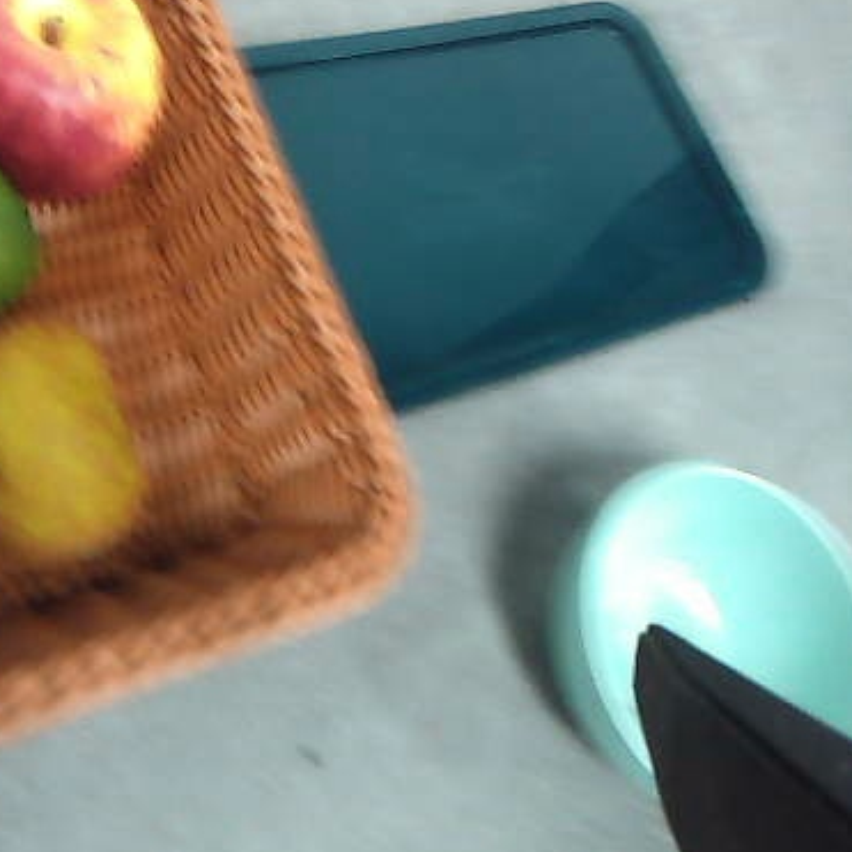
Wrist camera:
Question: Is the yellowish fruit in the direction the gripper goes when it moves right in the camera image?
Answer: no

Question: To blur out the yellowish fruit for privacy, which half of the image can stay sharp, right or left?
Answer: right

